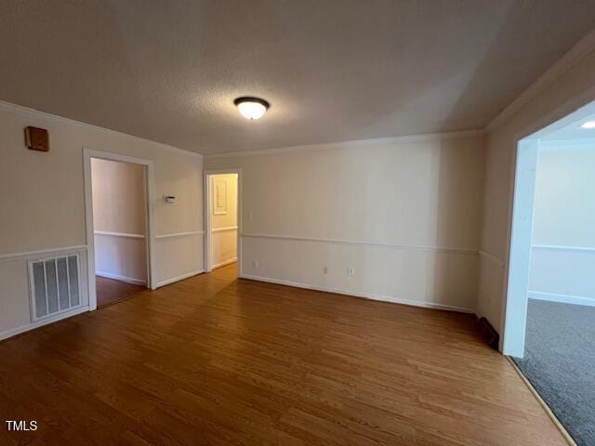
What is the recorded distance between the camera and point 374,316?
3248 mm

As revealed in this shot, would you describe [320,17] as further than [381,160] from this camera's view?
No

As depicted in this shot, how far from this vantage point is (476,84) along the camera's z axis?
201 cm

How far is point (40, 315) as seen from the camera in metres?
2.83

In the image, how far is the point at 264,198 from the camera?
4562mm

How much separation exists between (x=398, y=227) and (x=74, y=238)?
4.35 m

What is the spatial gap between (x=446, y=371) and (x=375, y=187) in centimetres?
244

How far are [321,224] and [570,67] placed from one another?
10.1ft

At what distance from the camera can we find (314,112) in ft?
8.86

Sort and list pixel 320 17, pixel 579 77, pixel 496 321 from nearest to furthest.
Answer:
1. pixel 320 17
2. pixel 579 77
3. pixel 496 321

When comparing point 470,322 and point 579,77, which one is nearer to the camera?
point 579,77

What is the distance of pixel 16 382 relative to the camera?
194cm

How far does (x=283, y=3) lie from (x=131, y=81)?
1528 mm

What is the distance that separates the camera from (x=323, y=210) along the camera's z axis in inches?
162

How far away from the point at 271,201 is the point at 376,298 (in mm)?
2418

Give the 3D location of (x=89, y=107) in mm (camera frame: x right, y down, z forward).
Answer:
(-2180, -1214, 2592)

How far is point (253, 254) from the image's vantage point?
4.75 meters

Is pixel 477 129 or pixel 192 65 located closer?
pixel 192 65

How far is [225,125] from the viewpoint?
3.17 metres

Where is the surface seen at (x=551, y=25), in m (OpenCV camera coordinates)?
(1.38, -1.07, 1.34)

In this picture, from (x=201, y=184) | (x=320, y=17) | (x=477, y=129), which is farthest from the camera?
(x=201, y=184)

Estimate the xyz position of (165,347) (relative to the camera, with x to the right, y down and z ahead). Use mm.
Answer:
(-1299, 1235, 2439)

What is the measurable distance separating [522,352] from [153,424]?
3206 mm
